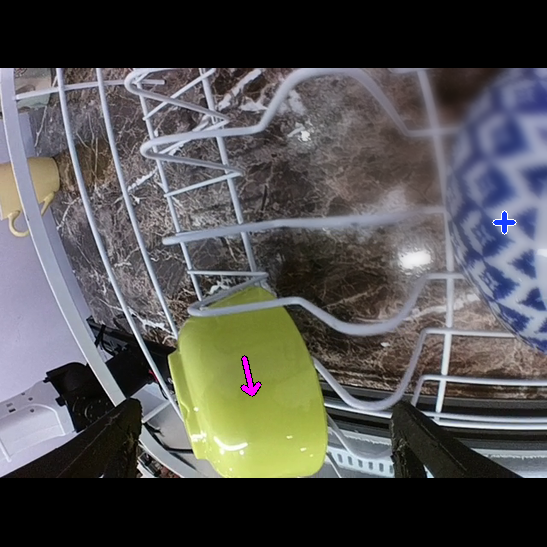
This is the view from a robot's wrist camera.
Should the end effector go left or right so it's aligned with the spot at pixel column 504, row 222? right
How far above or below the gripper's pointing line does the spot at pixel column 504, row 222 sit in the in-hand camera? 7.4 cm up
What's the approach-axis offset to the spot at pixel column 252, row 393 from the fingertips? 1.2 cm
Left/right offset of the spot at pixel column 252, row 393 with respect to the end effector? 0.5 cm left
